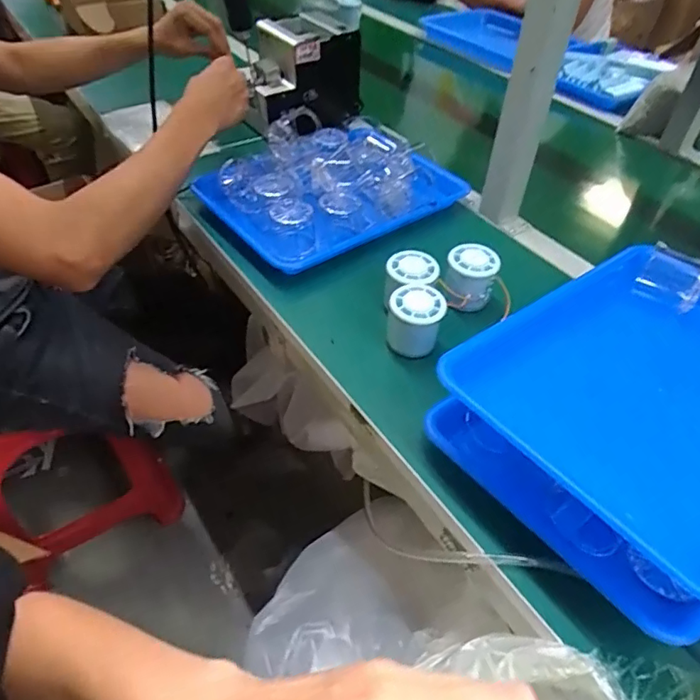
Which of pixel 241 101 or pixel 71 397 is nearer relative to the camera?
pixel 241 101

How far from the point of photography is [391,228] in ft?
2.41

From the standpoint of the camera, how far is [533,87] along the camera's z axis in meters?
0.64

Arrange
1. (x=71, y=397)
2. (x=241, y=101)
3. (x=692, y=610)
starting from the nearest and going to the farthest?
(x=692, y=610) < (x=241, y=101) < (x=71, y=397)

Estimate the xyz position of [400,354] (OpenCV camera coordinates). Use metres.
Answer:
(0.054, 0.005, 0.570)

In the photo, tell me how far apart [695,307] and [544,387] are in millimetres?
207

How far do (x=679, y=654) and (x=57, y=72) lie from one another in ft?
3.62

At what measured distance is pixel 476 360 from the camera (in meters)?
0.46

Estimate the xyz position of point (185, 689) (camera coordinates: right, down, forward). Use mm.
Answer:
(-68, 140, 222)

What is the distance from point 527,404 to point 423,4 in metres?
1.63

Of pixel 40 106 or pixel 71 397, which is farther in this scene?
pixel 40 106

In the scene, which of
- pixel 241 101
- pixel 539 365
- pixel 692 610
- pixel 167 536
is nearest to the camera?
pixel 692 610

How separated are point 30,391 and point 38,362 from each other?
0.04m

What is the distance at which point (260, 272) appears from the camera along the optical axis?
682mm

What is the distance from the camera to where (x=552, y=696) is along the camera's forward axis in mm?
406

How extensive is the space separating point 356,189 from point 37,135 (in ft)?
3.58

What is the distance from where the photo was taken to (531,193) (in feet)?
5.48

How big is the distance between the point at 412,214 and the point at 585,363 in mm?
358

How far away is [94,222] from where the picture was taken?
1.859 feet

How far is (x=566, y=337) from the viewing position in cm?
48.6

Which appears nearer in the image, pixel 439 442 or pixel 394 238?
pixel 439 442

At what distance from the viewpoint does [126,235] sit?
1.983ft

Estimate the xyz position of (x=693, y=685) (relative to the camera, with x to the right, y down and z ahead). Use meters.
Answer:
(0.236, 0.231, 0.371)
